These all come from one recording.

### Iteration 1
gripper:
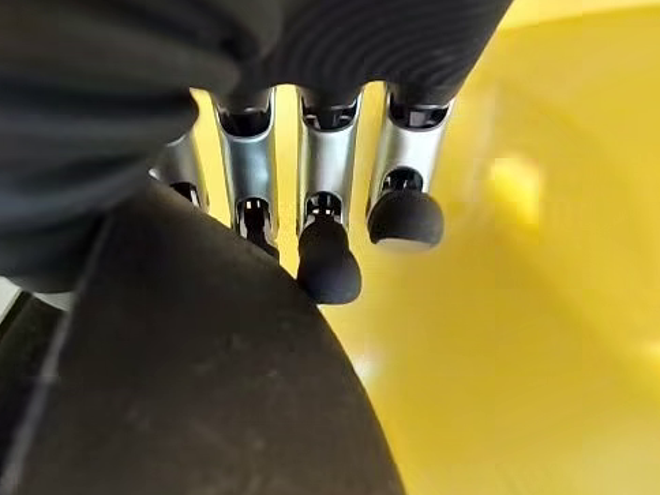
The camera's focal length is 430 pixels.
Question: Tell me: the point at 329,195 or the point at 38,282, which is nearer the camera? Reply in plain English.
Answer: The point at 38,282, it seems.


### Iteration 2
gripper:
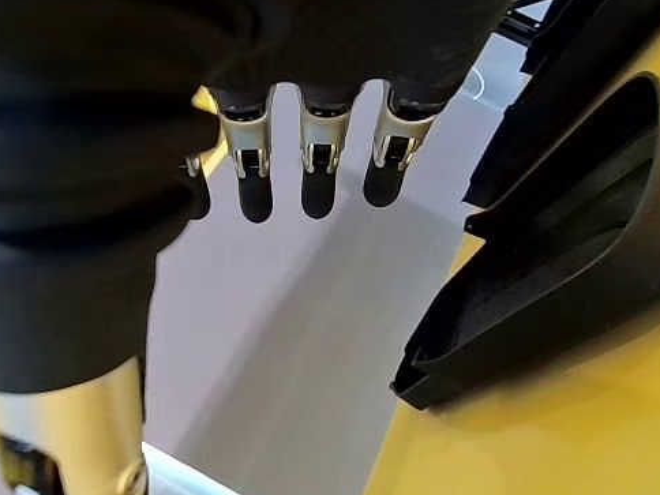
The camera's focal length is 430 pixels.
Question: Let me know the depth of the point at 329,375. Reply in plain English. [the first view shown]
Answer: Looks like 7 cm.

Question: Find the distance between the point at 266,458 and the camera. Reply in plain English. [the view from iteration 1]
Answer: I'd say 5 cm.

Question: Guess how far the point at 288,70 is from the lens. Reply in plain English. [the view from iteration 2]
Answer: It's 8 cm away.

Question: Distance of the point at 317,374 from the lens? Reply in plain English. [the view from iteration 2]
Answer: The depth is 77 cm.

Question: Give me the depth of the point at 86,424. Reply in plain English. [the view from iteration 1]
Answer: 4 cm.

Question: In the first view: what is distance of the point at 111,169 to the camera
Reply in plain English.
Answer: Depth: 6 cm.

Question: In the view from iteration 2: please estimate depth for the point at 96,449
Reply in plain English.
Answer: Depth: 7 cm.

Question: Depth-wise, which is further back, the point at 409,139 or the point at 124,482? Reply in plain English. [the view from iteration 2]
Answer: The point at 409,139, I'd say.

